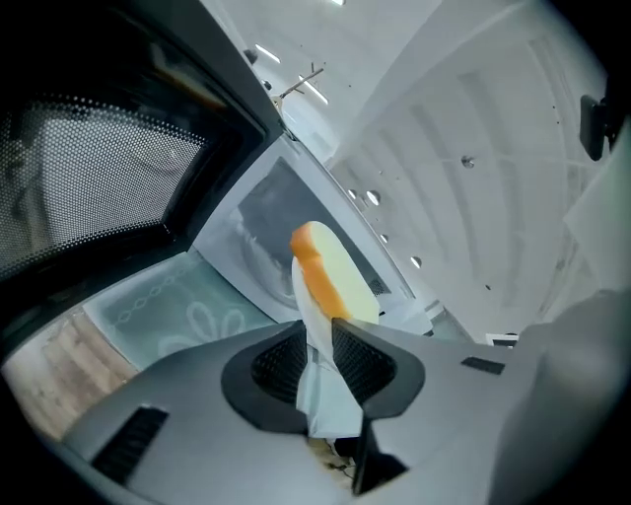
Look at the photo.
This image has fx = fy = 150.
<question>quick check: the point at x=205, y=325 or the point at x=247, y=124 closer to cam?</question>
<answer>the point at x=247, y=124</answer>
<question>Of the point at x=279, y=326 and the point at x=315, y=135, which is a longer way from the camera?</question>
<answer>the point at x=315, y=135</answer>
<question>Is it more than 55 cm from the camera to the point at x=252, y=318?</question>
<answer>no</answer>
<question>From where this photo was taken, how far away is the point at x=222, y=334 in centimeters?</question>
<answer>about 18.1 cm</answer>
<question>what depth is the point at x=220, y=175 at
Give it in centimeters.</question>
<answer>about 14.2 cm</answer>
